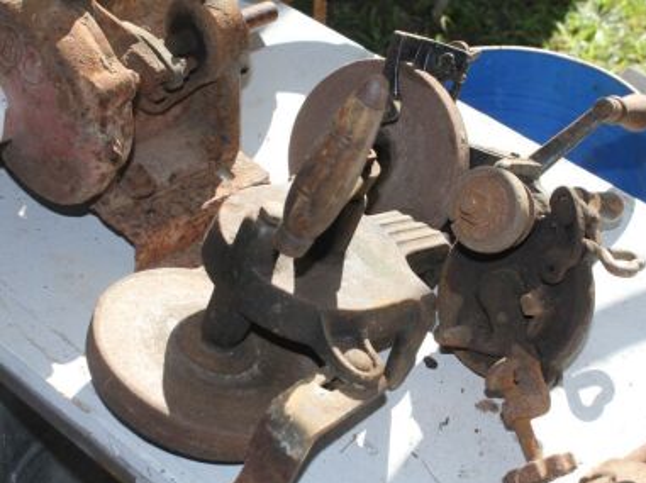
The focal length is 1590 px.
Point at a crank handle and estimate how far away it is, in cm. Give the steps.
Position in the image: (333, 170)
Edge pixels: (287, 255), (382, 77)
Span in the image = √((382 - 287)² + (255 - 77)²) = 202 px
True span ≈ 11.1 cm
Distance = focal length · true span / span in the image = 1590 · 11.1 / 202 = 87.4 cm
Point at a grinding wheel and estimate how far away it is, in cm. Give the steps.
Position in the image: (183, 366)
Edge pixels: (97, 307), (258, 419)
Span in the image = √((258 - 97)² + (419 - 307)²) = 196 px
True span ≈ 12.5 cm
Distance = focal length · true span / span in the image = 1590 · 12.5 / 196 = 101.4 cm
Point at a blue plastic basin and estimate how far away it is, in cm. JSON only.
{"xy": [563, 100], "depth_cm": 153.8}
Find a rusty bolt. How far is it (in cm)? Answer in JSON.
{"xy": [538, 473], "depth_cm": 101.6}
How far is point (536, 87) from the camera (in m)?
1.539
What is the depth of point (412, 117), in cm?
111.9
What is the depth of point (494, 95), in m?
1.553
